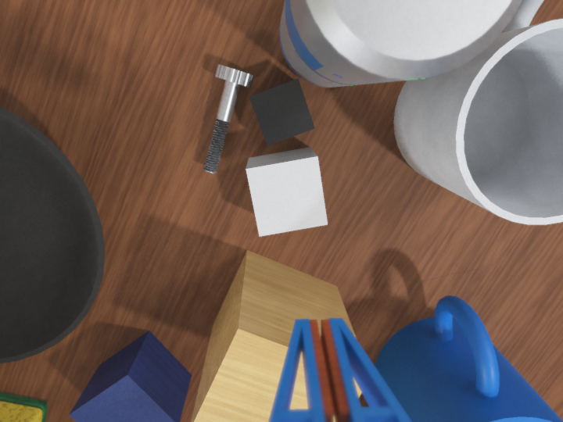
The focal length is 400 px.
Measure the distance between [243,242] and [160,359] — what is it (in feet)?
0.294

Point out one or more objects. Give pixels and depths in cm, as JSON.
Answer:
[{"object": "cube", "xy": [135, 386], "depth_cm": 21.9}, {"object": "can", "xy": [386, 37], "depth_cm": 8.9}, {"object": "bolt", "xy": [224, 112], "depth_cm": 20.9}, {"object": "mug", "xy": [495, 123], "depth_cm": 22.6}, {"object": "block", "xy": [286, 191], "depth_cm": 20.0}]

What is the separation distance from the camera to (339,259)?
0.818 feet

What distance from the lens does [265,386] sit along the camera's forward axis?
0.172 metres

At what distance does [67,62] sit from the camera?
0.696ft

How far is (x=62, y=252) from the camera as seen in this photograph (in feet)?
0.776

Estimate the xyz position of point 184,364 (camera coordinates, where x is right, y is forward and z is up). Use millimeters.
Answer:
(-64, 266, -101)

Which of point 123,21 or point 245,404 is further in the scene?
point 123,21

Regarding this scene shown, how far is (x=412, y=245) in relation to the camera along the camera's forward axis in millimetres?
249

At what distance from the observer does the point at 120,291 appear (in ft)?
0.820

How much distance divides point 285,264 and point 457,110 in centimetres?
13.6

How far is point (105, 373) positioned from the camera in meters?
0.243

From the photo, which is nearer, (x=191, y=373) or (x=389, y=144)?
(x=389, y=144)

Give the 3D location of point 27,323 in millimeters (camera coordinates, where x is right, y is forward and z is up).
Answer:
(-144, 229, -64)

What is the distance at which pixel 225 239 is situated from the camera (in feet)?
0.797

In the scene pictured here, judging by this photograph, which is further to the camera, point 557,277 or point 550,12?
point 557,277

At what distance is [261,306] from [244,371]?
30mm

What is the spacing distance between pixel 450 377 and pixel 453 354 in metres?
0.018
